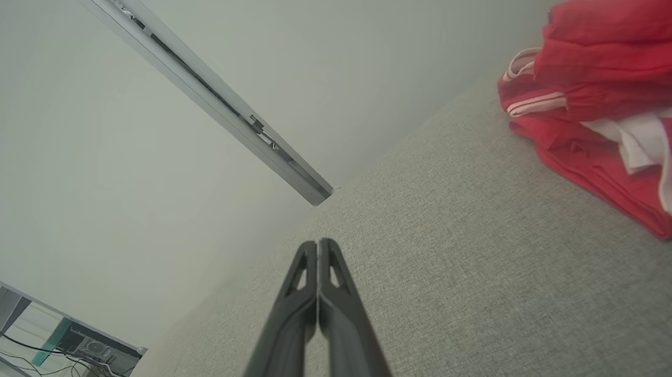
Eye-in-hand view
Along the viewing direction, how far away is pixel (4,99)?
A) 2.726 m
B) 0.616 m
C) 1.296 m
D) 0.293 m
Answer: B)
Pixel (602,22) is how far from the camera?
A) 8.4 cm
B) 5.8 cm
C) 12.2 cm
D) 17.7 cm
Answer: D)
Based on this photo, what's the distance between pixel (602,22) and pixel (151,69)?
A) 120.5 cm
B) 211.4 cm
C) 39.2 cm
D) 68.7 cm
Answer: D)
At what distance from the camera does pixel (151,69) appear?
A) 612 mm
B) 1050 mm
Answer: A)
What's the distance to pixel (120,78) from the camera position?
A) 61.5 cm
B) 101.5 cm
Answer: A)
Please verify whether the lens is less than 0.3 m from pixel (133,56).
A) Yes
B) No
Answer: B)
